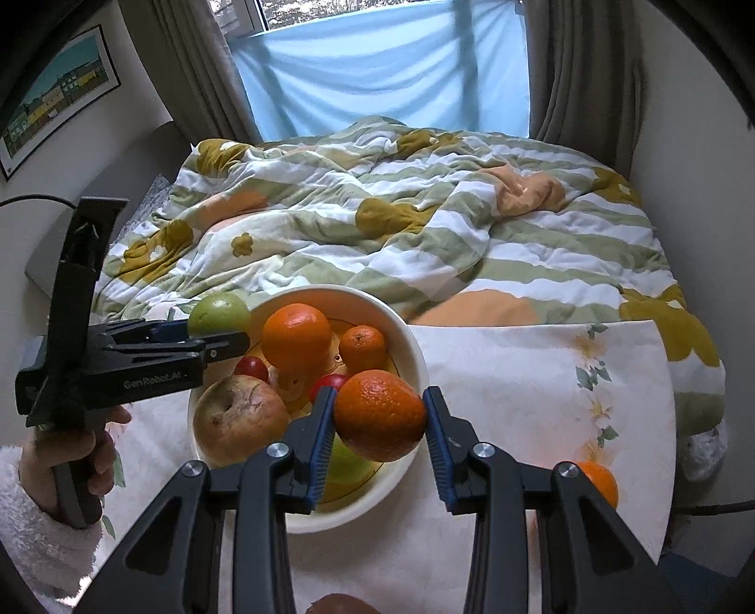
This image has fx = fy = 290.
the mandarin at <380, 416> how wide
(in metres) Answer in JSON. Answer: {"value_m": 0.035}
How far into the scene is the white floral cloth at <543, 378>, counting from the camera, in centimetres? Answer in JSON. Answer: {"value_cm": 20.3}
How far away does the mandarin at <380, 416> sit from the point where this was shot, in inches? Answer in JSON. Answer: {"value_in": 3.8}
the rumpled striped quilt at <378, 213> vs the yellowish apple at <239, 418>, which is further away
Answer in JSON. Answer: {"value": "rumpled striped quilt"}
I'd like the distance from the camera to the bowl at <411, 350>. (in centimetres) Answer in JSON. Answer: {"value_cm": 20.2}
